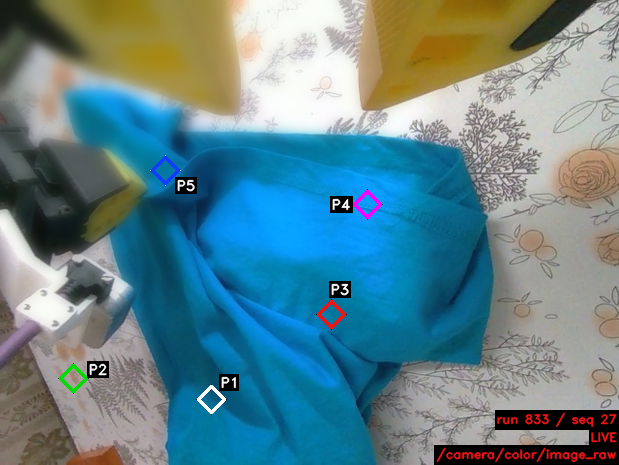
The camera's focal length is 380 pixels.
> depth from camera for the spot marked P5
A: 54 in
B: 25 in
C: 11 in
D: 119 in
C
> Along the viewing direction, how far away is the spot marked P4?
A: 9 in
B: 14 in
A
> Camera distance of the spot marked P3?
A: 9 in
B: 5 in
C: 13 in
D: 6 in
A
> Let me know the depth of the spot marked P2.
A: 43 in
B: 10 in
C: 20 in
C
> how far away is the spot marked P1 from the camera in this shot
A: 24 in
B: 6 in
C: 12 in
C
